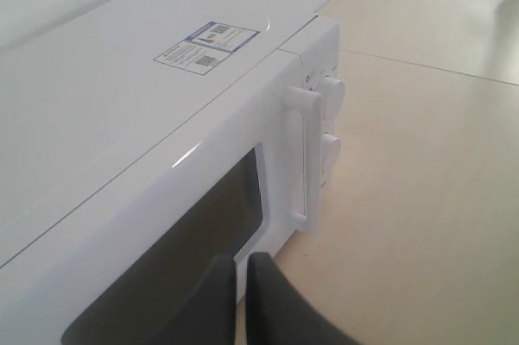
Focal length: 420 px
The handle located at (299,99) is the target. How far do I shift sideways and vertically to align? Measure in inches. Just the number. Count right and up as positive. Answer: (2.0, 0.5)
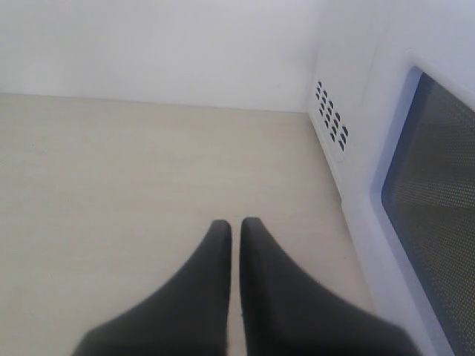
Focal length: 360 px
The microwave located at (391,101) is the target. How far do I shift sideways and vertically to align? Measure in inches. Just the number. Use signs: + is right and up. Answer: (4.0, 0.9)
